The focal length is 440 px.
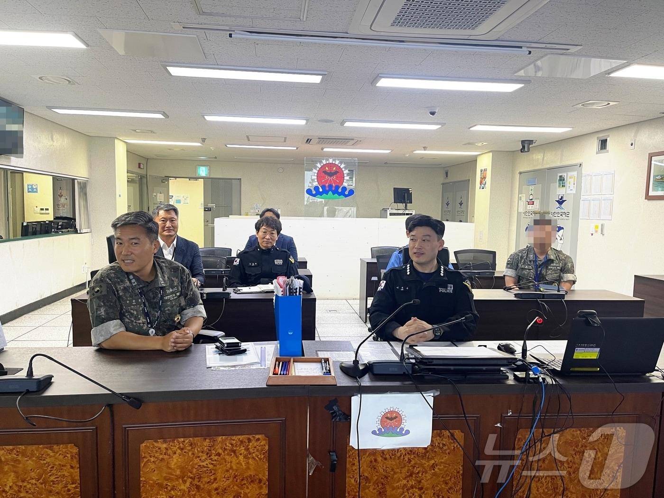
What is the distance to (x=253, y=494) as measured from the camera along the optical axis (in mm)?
1695

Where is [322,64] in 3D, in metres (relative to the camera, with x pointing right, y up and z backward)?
(-0.08, 1.63, -3.93)

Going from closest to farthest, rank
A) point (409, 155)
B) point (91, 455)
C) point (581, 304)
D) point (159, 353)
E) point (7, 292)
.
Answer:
point (91, 455), point (159, 353), point (581, 304), point (7, 292), point (409, 155)

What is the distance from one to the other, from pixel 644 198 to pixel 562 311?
10.7ft

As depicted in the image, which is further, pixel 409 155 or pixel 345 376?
pixel 409 155

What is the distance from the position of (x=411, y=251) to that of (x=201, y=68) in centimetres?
277

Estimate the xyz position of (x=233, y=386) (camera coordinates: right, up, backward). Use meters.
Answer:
(-0.37, -0.51, -1.66)

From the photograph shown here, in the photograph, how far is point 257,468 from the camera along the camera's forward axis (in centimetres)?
168

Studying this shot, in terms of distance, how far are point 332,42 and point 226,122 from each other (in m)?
3.72

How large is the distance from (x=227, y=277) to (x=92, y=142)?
222 inches

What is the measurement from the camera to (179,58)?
151 inches

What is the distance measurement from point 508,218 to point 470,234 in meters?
1.52

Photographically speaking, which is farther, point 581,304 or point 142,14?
point 581,304

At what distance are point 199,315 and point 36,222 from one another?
5.91 m

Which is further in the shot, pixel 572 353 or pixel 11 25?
pixel 11 25

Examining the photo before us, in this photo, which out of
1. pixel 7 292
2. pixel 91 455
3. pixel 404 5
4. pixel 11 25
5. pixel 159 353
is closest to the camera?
pixel 91 455

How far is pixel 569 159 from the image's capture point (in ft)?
25.1

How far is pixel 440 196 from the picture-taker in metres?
13.7

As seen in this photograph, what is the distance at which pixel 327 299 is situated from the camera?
782cm

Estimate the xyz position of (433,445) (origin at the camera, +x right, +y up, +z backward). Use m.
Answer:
(0.40, -0.77, -1.75)

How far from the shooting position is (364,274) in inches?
252

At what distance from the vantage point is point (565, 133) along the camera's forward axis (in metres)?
7.21

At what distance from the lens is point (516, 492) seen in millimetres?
1781
